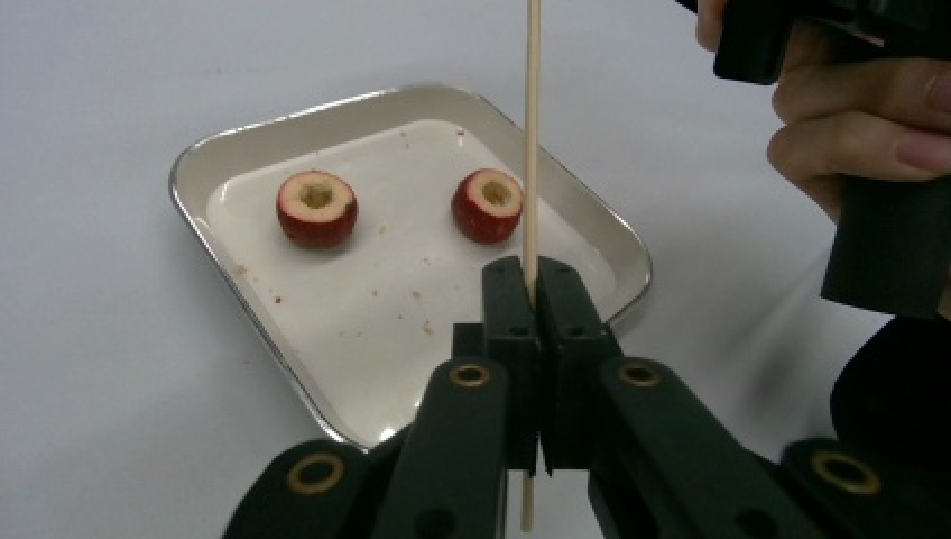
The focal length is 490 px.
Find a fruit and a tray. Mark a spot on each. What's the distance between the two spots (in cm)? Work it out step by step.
Fruit: at (315, 196), depth ≈ 18.6 cm
Tray: at (355, 308), depth ≈ 17.5 cm
Offset across the image ≈ 4.6 cm
Depth offset = 18.6 − 17.5 = 1.1 cm
Distance = √(offset across the image² + depth offset²) = √(4.6² + 1.1²) = 4.7 cm
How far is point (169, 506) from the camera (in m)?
0.129
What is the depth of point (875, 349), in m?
0.179
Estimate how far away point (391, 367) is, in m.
0.165
